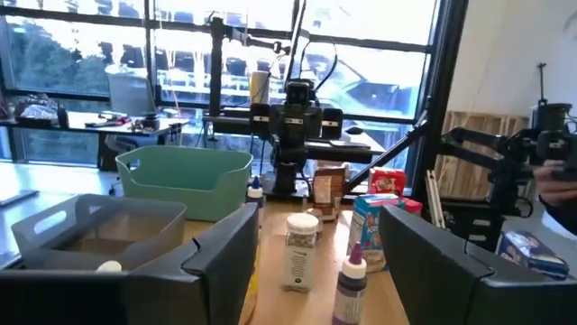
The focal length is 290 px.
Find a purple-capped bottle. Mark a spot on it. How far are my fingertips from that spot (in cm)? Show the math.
Where the fingertips would meet: at (318, 216), depth ≈ 11.0 cm
Purple-capped bottle: at (352, 283), depth ≈ 34.0 cm
Forward = object depth - fingertip depth = 34.0 - 11.0 = 23.0 cm
Right of the fingertips ≈ 6.1 cm
Down from the fingertips ≈ 11.9 cm
Straight-line distance = √(forward² + right² + down²) = √(23.0² + 6.1² + 11.9²) = 26.6 cm
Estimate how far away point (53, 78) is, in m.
3.179
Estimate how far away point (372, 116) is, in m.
3.501
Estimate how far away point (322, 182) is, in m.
0.660
